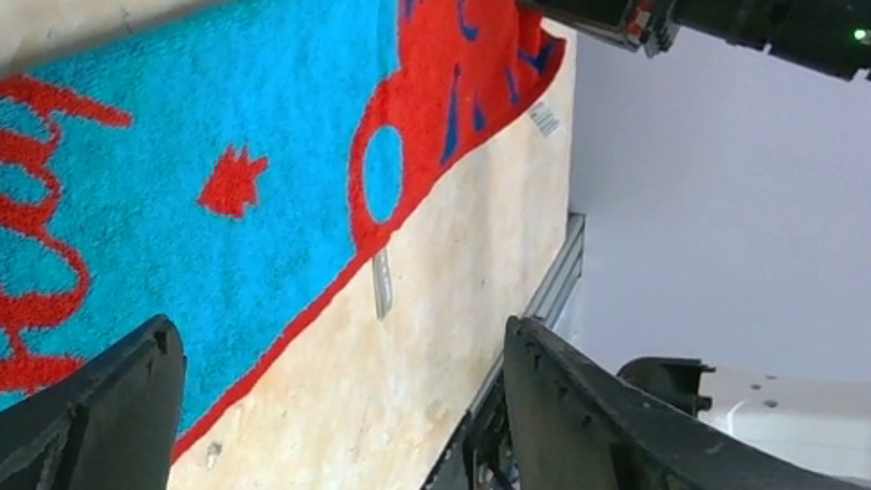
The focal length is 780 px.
How far does the towel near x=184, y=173 sit from the gripper fingertips (cm)?
I'd put it at 9.3 cm.
